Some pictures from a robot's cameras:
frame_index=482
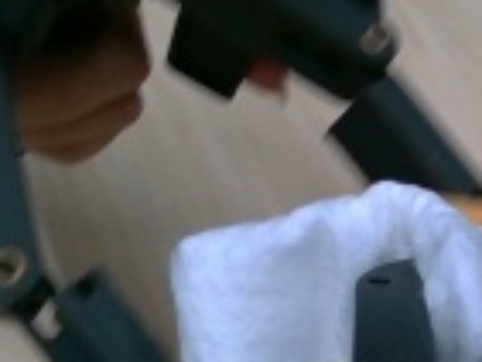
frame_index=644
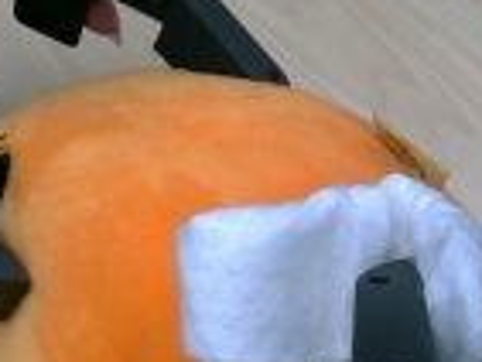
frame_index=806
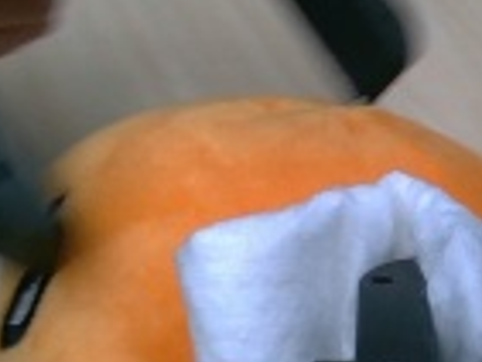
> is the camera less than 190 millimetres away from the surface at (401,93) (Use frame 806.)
No
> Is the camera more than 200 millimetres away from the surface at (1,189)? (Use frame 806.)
No
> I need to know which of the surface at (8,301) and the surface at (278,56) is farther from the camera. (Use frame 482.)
The surface at (278,56)
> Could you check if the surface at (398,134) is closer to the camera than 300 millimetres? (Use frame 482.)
Yes
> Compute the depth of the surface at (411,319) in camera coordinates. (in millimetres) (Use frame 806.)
77 millimetres
